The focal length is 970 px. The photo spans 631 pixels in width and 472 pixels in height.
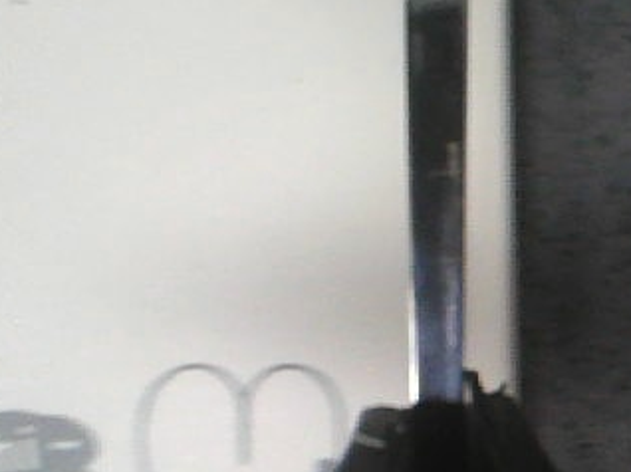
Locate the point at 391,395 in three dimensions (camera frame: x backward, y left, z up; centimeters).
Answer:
(-22.8, -1.8, -3.7)

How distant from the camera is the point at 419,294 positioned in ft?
0.375

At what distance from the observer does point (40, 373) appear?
0.237 meters

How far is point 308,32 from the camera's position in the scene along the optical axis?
0.230 metres

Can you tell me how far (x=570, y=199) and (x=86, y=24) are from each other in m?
0.120

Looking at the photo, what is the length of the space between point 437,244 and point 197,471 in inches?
5.46

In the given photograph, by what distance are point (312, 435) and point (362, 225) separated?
0.050 metres

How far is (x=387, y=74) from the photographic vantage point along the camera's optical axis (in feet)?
0.747

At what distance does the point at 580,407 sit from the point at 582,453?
0.42 inches

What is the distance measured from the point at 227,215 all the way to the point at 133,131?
0.029 metres

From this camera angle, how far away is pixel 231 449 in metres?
0.232

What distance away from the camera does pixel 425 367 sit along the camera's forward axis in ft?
0.371

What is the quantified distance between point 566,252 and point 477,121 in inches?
1.47

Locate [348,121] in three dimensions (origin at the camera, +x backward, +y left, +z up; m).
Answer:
(-0.229, -0.008, 0.027)

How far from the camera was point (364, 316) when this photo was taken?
229 millimetres

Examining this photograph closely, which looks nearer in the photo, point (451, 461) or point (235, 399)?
point (451, 461)

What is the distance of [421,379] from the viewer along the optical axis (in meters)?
0.113

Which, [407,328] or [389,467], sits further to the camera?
[407,328]

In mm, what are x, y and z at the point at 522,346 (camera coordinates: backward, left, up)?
(-226, -48, -26)

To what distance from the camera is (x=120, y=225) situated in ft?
0.771

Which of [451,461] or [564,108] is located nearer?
[451,461]
